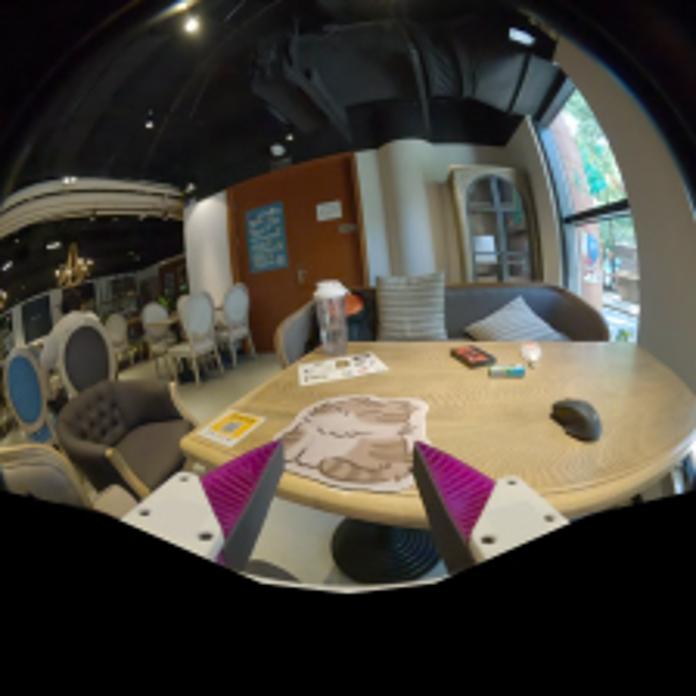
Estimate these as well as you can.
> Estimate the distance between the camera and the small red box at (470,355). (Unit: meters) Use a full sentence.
Measured from the camera, the small red box at (470,355) is 0.64 meters away.
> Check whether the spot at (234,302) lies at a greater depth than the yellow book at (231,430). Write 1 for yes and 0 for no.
1
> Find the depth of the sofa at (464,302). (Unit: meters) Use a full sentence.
The distance between the camera and the sofa at (464,302) comes out to 1.56 meters.
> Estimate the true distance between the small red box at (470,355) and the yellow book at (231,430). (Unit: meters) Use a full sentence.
The distance separating the small red box at (470,355) and the yellow book at (231,430) is roughly 0.57 meters.
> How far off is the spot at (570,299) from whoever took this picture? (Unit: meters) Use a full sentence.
Along the camera's viewing axis, the spot at (570,299) is 1.21 meters out.
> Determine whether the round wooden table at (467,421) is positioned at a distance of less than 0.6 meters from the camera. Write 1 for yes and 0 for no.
1
